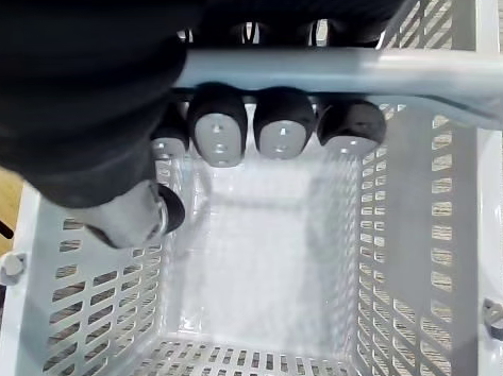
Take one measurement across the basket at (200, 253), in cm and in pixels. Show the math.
Actual size ~ 23.7 cm
Edge pixels: (21, 253), (502, 253)
Apparent size = 502 - 21 = 481 px
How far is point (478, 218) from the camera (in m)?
0.139
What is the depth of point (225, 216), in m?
0.363
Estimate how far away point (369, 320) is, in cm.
28.7
